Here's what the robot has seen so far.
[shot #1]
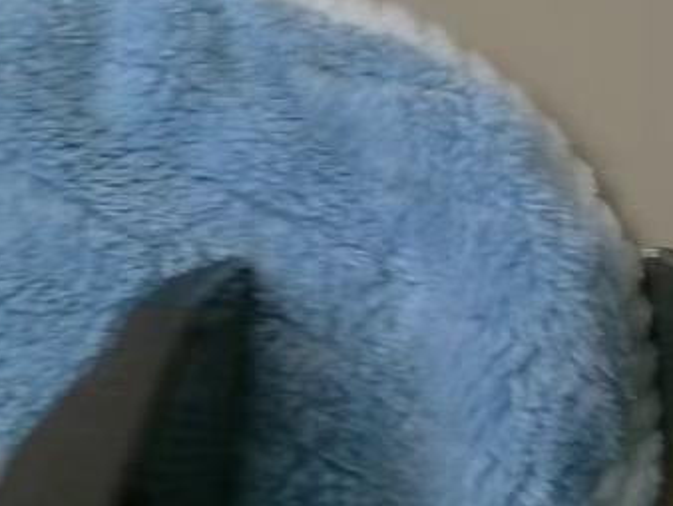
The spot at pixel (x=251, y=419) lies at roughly 0.09 metres from the camera.
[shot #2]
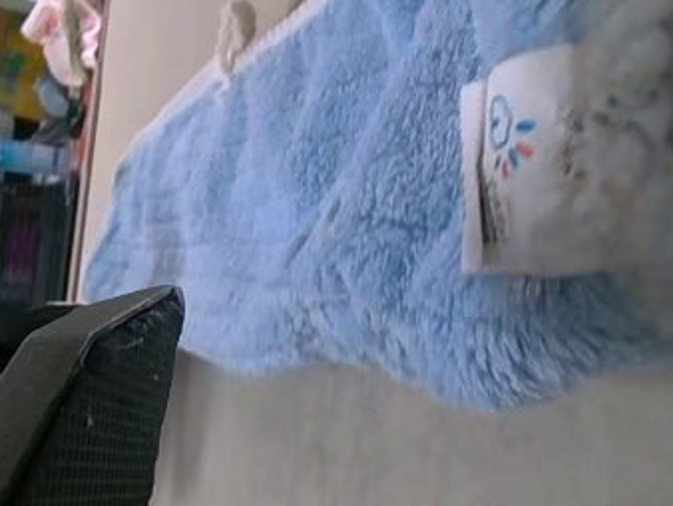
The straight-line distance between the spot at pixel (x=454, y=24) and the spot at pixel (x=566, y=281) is 0.05 metres.
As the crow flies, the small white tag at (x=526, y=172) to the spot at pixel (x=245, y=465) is 0.21 metres.
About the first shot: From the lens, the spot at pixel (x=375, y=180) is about 0.10 metres away.
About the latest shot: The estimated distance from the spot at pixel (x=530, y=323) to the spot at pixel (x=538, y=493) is 0.05 metres.
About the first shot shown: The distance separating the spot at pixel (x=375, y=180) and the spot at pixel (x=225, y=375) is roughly 0.03 metres.
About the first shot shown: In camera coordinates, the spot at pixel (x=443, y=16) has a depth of 0.11 metres.
